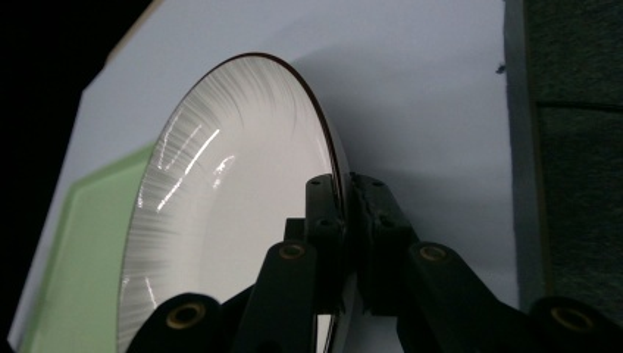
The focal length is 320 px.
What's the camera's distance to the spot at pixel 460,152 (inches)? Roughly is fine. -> 4 in
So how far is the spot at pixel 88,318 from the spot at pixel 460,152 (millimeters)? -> 384 mm
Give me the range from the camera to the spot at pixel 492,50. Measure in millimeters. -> 106 mm
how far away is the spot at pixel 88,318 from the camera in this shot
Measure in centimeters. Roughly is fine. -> 32 cm
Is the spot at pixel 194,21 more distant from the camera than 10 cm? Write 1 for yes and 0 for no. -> 1
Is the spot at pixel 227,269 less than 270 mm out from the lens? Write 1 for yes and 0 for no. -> 1
